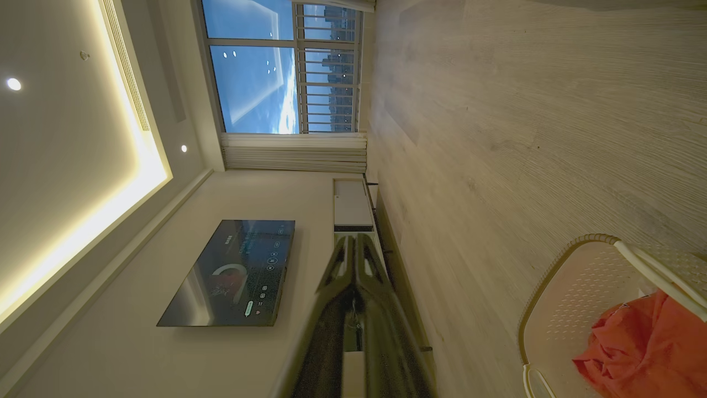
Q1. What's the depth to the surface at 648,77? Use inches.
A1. 16.3 in

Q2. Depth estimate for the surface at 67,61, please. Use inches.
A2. 94.3 in

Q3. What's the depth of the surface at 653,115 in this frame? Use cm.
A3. 41.1 cm

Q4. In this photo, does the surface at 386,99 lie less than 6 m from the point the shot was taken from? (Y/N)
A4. Y

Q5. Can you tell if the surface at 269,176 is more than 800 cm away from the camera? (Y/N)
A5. N

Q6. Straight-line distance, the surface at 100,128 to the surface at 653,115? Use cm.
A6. 386.7 cm

